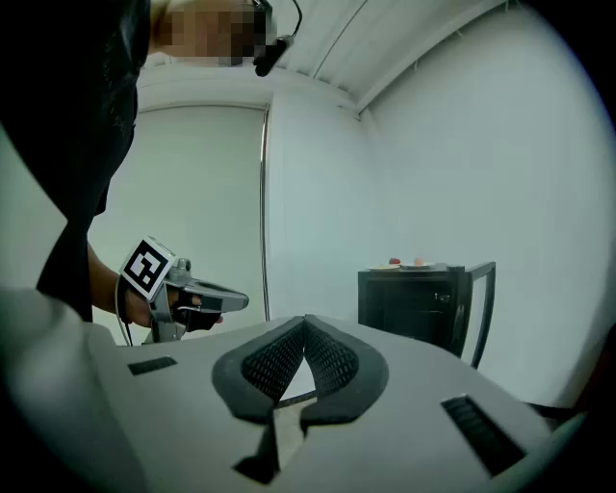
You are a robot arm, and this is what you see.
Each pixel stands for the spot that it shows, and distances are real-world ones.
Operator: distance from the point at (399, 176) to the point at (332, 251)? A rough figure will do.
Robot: The distance from the point at (399, 176) to the point at (332, 251) is 90 cm.
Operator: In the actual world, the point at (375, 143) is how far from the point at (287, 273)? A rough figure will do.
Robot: The point at (375, 143) and the point at (287, 273) sit about 152 cm from each other.
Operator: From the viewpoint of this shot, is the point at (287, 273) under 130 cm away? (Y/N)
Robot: Y
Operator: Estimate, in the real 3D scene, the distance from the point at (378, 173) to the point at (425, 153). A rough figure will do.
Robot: Measured point to point, the point at (378, 173) and the point at (425, 153) are 48 cm apart.
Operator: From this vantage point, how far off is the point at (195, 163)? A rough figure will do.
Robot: The point at (195, 163) lies at roughly 81 cm from the camera.
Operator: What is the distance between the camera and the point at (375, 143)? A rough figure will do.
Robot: The z-distance from the camera to the point at (375, 143) is 124 cm.
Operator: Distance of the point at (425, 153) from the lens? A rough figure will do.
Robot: The distance between the lens and the point at (425, 153) is 83 cm.
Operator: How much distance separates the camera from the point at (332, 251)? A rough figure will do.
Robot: From where the picture was taken, the point at (332, 251) is about 101 cm away.
